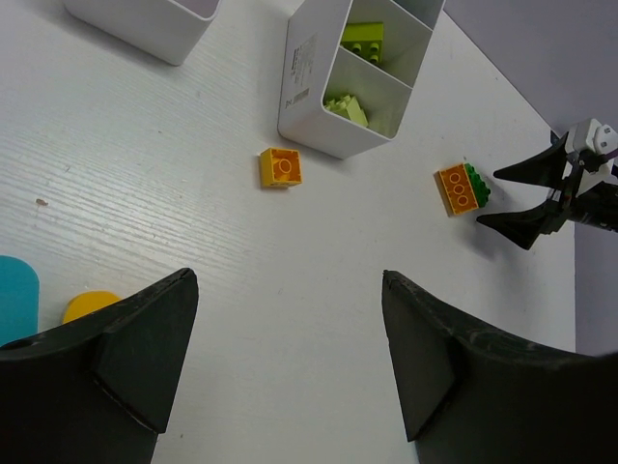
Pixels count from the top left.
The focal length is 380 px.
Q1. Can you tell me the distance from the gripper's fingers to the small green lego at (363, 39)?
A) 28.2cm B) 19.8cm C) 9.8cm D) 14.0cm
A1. A

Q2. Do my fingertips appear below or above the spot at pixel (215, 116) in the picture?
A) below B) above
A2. A

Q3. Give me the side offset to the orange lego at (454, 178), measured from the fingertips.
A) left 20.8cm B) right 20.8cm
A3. B

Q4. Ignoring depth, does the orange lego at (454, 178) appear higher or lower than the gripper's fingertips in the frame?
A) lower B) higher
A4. B

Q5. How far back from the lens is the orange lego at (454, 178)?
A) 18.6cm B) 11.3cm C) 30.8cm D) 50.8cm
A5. D

